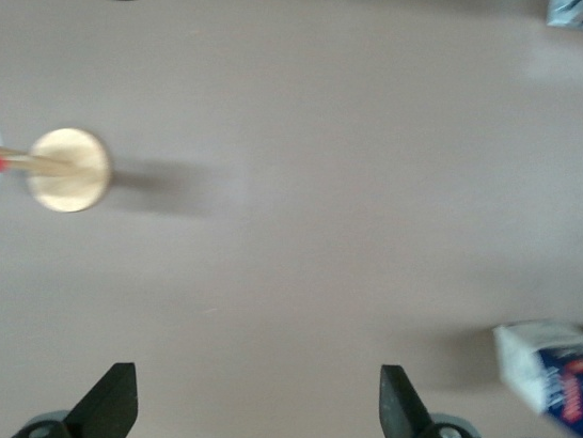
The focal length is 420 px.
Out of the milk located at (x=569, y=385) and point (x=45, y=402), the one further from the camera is point (x=45, y=402).
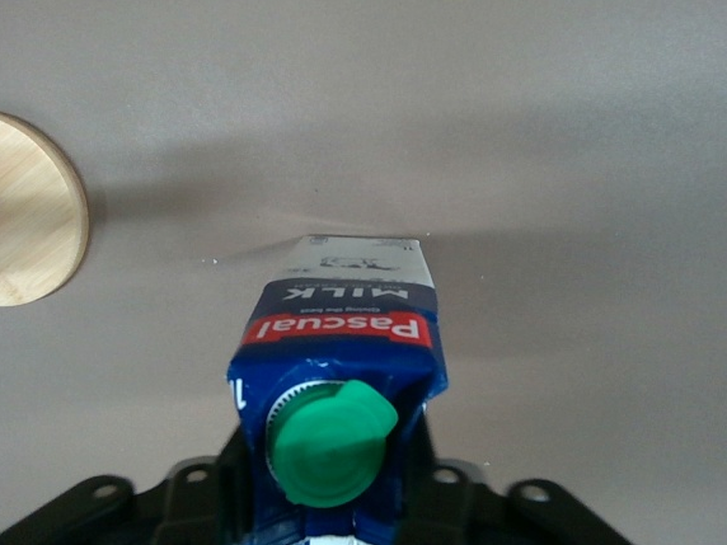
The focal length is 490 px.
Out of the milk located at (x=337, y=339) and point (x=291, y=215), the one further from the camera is point (x=291, y=215).
